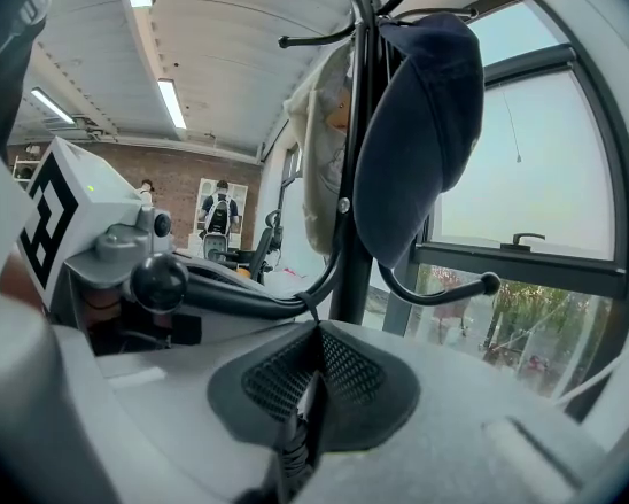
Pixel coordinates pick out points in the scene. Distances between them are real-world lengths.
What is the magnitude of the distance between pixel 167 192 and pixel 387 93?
4.392 m

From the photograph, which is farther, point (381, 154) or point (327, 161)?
point (327, 161)

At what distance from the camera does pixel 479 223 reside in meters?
0.525

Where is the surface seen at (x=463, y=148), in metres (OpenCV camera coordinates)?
(0.091, -0.062, 0.074)

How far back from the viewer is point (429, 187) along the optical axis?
90 mm

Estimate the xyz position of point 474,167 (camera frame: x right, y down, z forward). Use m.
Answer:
(0.677, -0.344, 0.511)

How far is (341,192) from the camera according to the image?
125 millimetres

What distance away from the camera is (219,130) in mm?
2672

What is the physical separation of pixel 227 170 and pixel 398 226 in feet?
13.627

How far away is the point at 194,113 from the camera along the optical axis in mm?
2067

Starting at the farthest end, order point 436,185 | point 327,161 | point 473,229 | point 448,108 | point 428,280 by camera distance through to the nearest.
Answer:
point 428,280, point 473,229, point 327,161, point 436,185, point 448,108

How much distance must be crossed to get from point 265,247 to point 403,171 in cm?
138.5

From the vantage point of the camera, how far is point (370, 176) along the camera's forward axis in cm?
8.1

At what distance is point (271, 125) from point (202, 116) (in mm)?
1263

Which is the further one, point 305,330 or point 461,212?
point 461,212

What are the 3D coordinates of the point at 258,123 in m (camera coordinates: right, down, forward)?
(-1.009, -2.236, 2.505)

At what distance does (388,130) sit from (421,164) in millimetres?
28

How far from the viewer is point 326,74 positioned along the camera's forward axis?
0.111 meters

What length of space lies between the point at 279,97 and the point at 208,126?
68.10 inches

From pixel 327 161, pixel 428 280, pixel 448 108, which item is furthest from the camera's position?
pixel 428 280

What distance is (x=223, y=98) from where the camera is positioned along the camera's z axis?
1795 mm

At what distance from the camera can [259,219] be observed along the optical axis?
3.322 meters

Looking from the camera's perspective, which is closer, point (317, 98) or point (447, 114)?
point (447, 114)
